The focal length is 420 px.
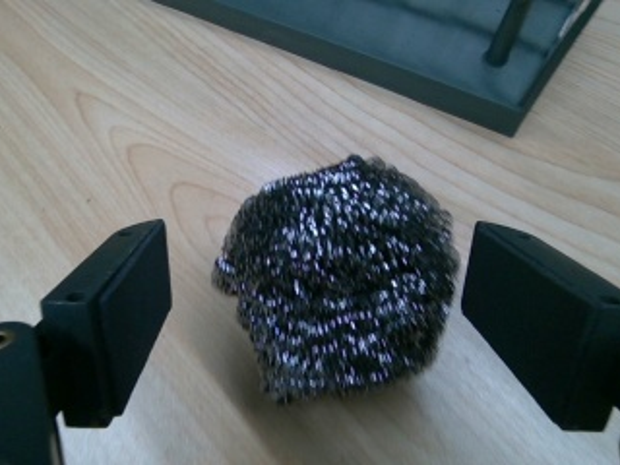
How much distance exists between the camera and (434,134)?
0.568 ft

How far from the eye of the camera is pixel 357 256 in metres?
0.09

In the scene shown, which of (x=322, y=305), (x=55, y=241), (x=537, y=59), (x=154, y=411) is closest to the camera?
(x=322, y=305)

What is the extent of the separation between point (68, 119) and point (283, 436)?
0.16m

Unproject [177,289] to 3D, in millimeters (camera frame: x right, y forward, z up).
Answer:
(-45, 138, -19)

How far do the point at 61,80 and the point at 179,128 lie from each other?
7.1 cm

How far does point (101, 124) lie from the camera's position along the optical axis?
0.579ft

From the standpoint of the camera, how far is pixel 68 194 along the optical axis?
158 millimetres

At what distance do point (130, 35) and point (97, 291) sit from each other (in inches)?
7.56

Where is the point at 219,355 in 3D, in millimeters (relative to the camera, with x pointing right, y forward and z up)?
(-28, 127, -38)

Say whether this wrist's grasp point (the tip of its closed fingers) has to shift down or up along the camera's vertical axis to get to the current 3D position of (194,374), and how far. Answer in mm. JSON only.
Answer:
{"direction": "down", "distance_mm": 34}

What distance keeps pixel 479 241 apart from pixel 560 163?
0.328ft

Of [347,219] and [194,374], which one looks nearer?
[347,219]

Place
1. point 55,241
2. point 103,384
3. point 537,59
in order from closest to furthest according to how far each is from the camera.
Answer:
1. point 103,384
2. point 55,241
3. point 537,59

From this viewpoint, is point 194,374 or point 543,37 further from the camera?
point 543,37

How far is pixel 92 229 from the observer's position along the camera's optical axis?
0.491 ft

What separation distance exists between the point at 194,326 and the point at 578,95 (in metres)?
0.18

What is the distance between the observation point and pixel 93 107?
0.597 feet

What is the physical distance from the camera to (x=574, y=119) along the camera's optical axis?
178mm

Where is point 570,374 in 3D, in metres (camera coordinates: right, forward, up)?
(0.042, 0.070, -0.023)

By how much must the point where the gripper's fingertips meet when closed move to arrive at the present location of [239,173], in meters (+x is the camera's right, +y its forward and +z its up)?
(-0.029, 0.050, 0.032)

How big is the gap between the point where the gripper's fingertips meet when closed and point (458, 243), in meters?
0.06

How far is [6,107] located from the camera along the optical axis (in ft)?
0.60

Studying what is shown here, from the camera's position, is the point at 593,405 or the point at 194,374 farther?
the point at 194,374

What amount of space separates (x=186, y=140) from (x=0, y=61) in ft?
0.38

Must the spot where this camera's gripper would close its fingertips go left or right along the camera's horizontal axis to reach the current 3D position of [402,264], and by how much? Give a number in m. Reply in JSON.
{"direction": "right", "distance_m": 0.019}

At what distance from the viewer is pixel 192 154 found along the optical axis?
16.8cm
